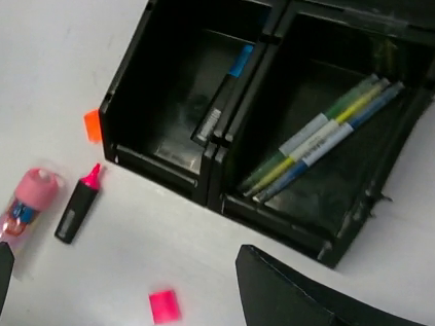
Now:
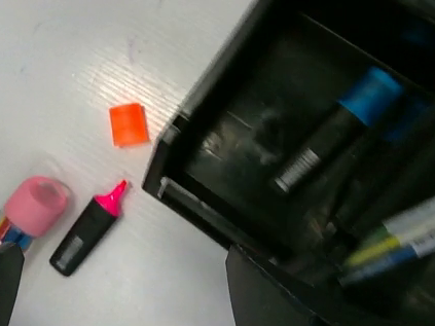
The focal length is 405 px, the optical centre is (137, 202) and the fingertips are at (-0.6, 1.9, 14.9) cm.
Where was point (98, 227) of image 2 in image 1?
[84, 199]
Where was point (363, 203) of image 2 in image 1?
[227, 116]
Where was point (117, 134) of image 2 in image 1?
[90, 133]
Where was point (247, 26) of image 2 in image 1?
[140, 29]
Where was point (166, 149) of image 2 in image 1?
[104, 118]
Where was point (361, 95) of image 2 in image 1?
[239, 64]
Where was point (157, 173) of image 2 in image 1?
[107, 140]
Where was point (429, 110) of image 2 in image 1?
[254, 49]
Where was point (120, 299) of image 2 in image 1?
[108, 254]
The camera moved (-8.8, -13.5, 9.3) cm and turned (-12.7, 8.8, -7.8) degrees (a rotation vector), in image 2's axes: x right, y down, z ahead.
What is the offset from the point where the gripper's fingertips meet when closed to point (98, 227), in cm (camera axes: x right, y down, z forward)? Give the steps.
Match in image 1: (84, 199)
Lens distortion: small
Without the rotation = (84, 199) rotated by (12.7, -8.8, 7.8) degrees = (24, 94)
Shift in y = 94 - 227 = -133 px
Pixels from centre = 94 - 202 = -108 px
Depth = (focal length * move down - pixels from centre * move ahead) / shift = (405 * (-13.5) - (-108) * 9.3) / (-133) = (-5467.5 - (-1004.4)) / (-133) = -4463.1 / (-133) = 33.6 cm
Right of the camera = (x - centre x) * depth / focal length = (98 - 137) * 33.6 / 405 = -3.2 cm
Down from the camera = (y - centre y) * depth / focal length = (227 - 202) * 33.6 / 405 = 2.1 cm
From the fingertips = (right, down, depth) - fingertips = (-3.2, 2.1, 33.6) - (-0.6, 1.9, 14.9) = (-2.6, 0.2, 18.7) cm
If I closed now, would that point be between the fingertips? no
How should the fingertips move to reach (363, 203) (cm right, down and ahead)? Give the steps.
Match in image 1: (227, 116)
Lens distortion: small
Without the rotation = (227, 116) rotated by (12.7, -8.8, 7.8) degrees = (185, 29)
Shift in x = 185 - 363 = -178 px
Pixels from centre = 185 - 137 = 48 px
Depth = (focal length * move right - pixels from centre * move ahead) / shift = (405 * (-8.8) - 48 * 9.3) / (-178) = (-3564 - 446.4) / (-178) = -4010.4 / (-178) = 22.5 cm
Right of the camera ≈ 12.7 cm
Down from the camera ≈ 0.0 cm
From the fingertips = (right, down, depth) - fingertips = (12.7, 0.0, 22.5) - (-0.6, 1.9, 14.9) = (13.3, -1.9, 7.6) cm
If I closed now, would that point be between the fingertips? no
